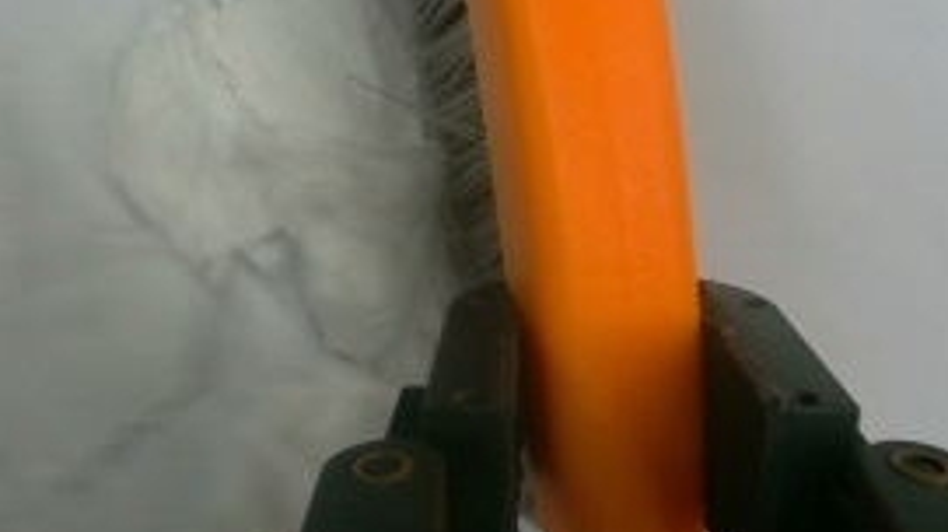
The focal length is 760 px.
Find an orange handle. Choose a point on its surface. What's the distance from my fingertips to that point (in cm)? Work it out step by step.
Where the fingertips would meet: at (597, 348), depth ≈ 11.2 cm
Orange handle: at (592, 148), depth ≈ 8.7 cm
Ahead = object depth − fingertip depth = 8.7 − 11.2 = -2.5 cm
Right of the fingertips ≈ -0.3 cm
Down from the fingertips ≈ -2.4 cm
Straight-line distance = √(ahead² + right² + down²) = √((-2.5)² + (-0.3)² + (-2.4)²) = 3.5 cm
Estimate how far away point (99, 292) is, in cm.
14.0
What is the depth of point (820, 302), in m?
0.177
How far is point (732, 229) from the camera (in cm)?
17.3
